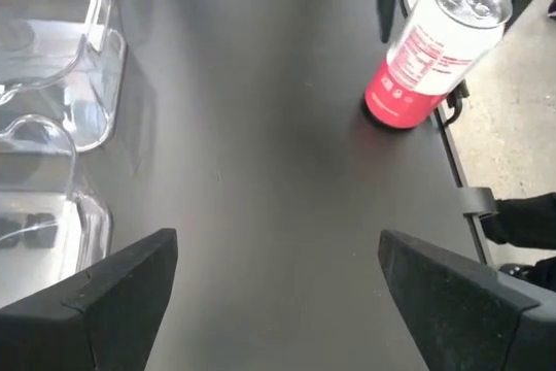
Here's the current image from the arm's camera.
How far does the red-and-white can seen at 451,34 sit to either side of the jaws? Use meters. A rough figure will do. 0.13m to the right
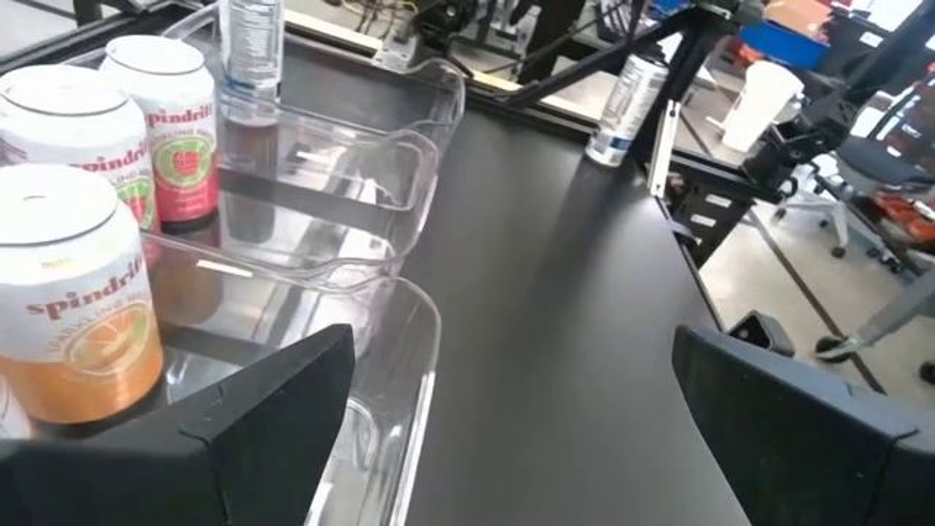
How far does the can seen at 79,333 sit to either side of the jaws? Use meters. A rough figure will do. 0.18m to the left
